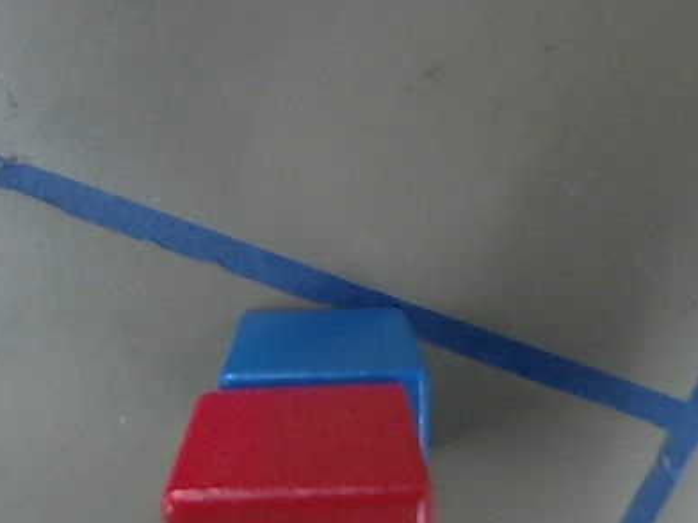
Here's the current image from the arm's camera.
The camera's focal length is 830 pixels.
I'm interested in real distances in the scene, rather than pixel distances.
Distance from point column 682, row 210 to point column 647, row 255? No need to be exact.
Answer: Approximately 15 millimetres.
What distance separates point column 629, row 13 from the camera? No need to be exact.
Answer: Approximately 223 millimetres.
If I'm looking through this camera, how far away is point column 682, row 210? No need to be exact.
Answer: Approximately 236 millimetres.
How far away does point column 661, row 484 sit from the point where this was shot? No need to be exact.
Answer: Approximately 257 millimetres.
Tell me the distance from the viewpoint to point column 342, row 297. No need to be exact.
Answer: Approximately 239 millimetres.
Say the depth of point column 292, row 324. No need to be exact.
Answer: Approximately 225 millimetres.
